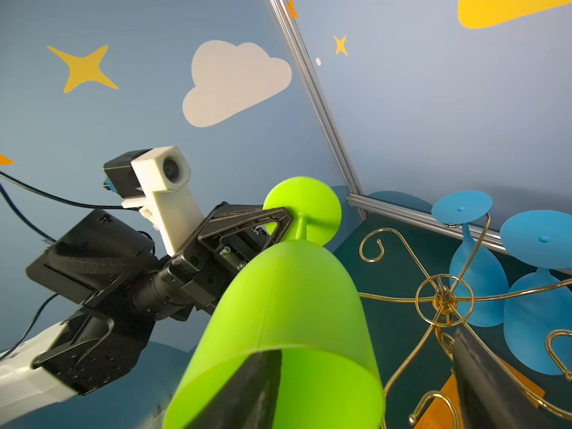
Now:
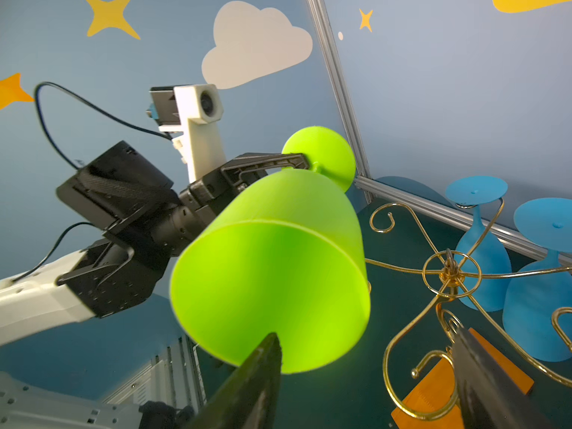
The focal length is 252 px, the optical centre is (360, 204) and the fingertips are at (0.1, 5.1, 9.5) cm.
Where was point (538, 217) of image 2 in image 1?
[524, 232]
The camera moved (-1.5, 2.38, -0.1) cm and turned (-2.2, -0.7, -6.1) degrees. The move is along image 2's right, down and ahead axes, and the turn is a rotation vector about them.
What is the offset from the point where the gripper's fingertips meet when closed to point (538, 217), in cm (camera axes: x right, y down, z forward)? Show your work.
Match in image 1: (524, 232)
Lens distortion: small
Without the rotation = (524, 232) rotated by (2.2, 0.7, 6.1) degrees = (524, 240)
Parallax in y = 240 − 217 = 23 px
Pixels from centre = 240 − 204 = 36 px
Depth = (focal length × move down − pixels from centre × move ahead) ÷ parallax = (252 × 2.38 − 36 × (-0.1)) ÷ 23 = (599.76 − (-3.6)) ÷ 23 = 603.36 ÷ 23 = 26.2 cm
Right of the camera = (x − centre x) × depth ÷ focal length = (538 − 360) × 26.2 ÷ 252 = 18.5 cm
Down from the camera = (y − centre y) × depth ÷ focal length = (217 − 204) × 26.2 ÷ 252 = 1.4 cm
From the fingertips = (right, down, depth) − fingertips = (18.5, 1.4, 26.2) − (0.1, 5.1, 9.5) = (18.4, -3.7, 16.7) cm
Would the fingertips close on that exact spot? no
